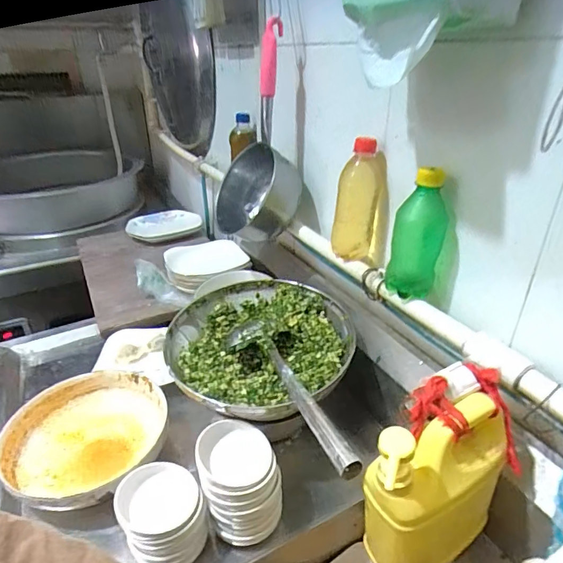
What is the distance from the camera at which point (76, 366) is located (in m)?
0.83

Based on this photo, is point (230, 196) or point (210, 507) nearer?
point (210, 507)

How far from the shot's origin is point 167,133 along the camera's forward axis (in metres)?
1.49

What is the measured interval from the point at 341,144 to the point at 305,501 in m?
0.58

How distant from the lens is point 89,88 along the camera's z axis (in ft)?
5.31

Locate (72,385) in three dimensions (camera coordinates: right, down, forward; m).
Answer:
(-0.340, 0.168, 0.675)

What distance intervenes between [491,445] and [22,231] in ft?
4.73

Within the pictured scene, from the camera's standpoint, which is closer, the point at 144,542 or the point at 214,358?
the point at 144,542

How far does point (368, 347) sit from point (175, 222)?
2.974 feet

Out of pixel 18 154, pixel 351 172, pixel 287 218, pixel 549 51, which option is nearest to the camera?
pixel 549 51

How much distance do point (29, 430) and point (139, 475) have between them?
246 mm

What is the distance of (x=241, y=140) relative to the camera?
948mm

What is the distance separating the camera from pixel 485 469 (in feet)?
1.27

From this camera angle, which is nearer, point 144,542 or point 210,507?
point 144,542

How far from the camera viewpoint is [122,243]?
1.26 metres

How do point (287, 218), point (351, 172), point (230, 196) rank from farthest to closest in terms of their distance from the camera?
point (230, 196) → point (287, 218) → point (351, 172)

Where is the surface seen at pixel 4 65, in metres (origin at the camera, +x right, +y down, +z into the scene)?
(-1.052, -0.820, 1.603)

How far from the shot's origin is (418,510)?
361mm

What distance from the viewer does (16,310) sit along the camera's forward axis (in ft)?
3.99

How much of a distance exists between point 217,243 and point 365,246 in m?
0.53

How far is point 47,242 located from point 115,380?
0.85 m

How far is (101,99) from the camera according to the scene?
5.302 feet

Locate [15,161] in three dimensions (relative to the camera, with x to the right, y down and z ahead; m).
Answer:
(-1.120, -0.505, 1.770)
